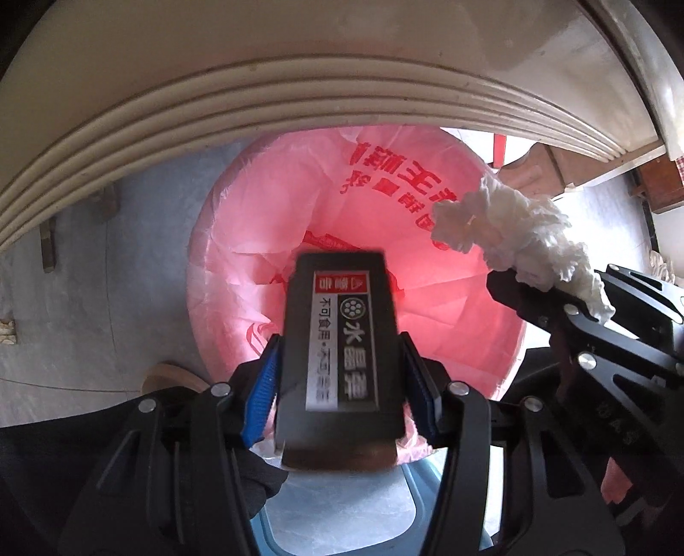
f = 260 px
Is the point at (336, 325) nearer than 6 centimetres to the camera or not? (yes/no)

No

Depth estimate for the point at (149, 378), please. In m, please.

0.301 metres

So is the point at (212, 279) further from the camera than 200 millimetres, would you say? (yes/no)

No

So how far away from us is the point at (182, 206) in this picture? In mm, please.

389 millimetres

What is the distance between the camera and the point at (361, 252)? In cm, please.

12.4 centimetres

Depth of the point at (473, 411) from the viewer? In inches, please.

2.5 inches

